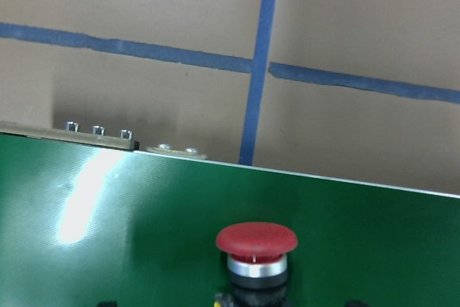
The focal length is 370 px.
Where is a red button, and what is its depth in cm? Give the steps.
Location: (248, 240)
Endpoints: (216, 238), (296, 240)
Size in the image = √((296 − 216)² + (240 − 238)²) = 80 px
Physical size ≈ 4.3 cm
Depth = focal length × physical size ÷ size in the image = 370 × 4.3 ÷ 80 = 19.9 cm
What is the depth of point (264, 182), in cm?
20.2
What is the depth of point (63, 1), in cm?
25.5
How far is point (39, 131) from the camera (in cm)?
19.2
